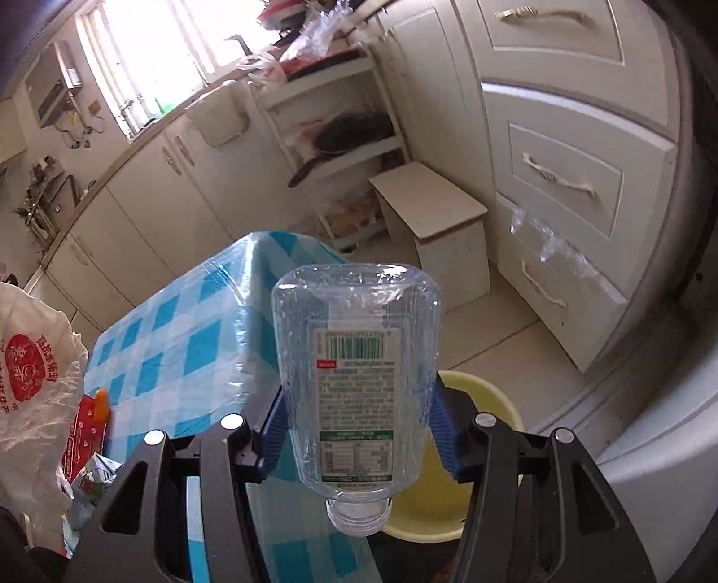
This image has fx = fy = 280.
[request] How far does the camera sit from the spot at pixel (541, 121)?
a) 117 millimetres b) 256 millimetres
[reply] b
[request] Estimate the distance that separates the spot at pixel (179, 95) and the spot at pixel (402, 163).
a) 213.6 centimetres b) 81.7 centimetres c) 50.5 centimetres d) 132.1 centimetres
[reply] d
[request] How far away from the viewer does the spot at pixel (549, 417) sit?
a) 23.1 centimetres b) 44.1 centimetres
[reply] b
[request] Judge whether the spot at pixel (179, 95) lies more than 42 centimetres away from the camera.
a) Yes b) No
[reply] a
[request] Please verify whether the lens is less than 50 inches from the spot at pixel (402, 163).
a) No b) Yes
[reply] b
